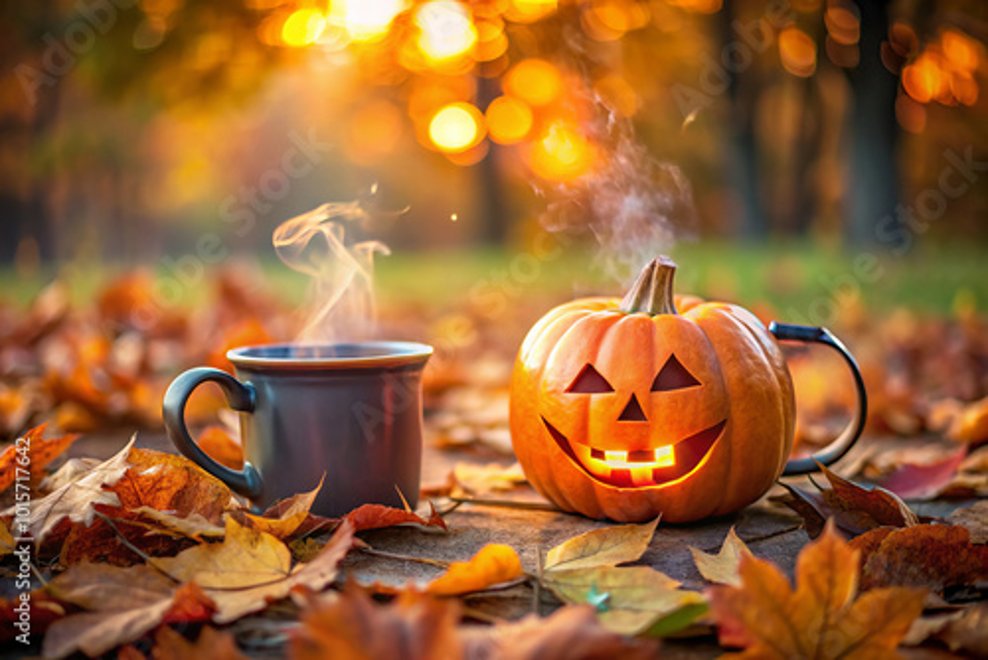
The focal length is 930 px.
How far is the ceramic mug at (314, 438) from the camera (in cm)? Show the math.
Opposite edges: (164, 425), (422, 425)
Physical span ≈ 11.1 cm
Span in the image = 422 - 164 = 258 px
Depth = focal length * physical span / span in the image = 930 * 11.1 / 258 = 40.0 cm
